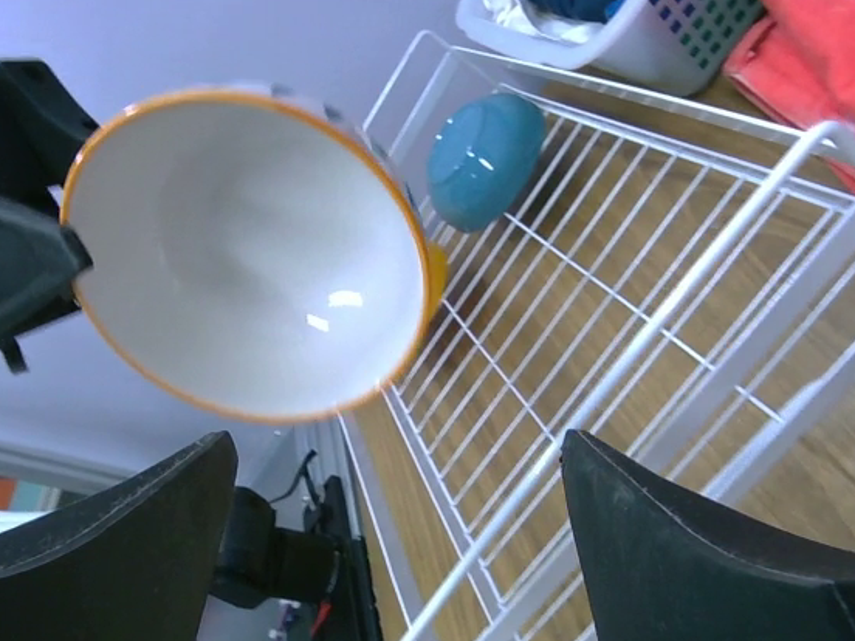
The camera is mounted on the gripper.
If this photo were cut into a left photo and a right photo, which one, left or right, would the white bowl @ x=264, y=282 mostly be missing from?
right

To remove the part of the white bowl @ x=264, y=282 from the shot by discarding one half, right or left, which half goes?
left

